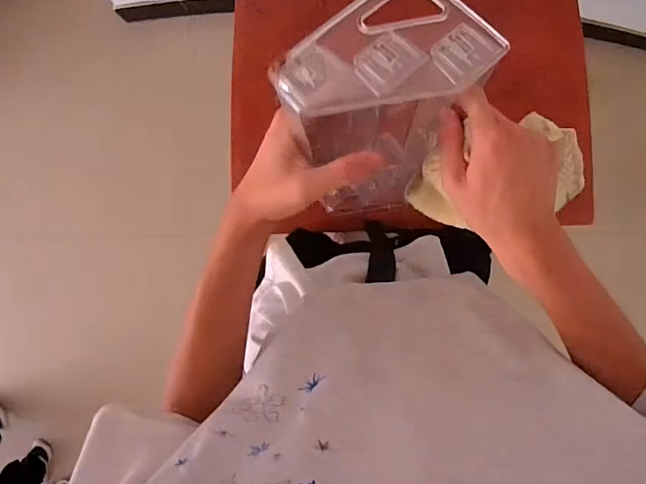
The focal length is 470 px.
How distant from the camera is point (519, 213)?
1.084 ft

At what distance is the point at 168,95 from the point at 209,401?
178.5 cm

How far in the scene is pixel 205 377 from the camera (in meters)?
0.404

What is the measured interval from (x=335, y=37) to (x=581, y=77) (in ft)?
2.522

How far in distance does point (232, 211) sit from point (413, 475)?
0.816 ft

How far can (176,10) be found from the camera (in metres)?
1.367

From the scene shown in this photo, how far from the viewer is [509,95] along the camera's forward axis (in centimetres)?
79.1

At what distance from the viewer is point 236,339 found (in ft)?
1.384

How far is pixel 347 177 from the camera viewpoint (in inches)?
13.17

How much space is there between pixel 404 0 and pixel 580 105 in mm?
714

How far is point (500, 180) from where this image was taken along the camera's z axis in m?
0.329

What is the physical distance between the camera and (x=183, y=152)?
6.956 ft

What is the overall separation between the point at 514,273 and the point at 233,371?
0.883 feet

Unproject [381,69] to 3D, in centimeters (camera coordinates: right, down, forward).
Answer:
(3.1, -9.8, 25.1)

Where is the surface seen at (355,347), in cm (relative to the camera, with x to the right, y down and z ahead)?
(2.7, 9.3, 40.2)

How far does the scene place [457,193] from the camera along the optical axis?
13.70 inches

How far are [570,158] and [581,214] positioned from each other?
1.681 ft

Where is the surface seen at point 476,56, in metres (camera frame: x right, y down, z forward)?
(0.087, -0.110, 0.249)
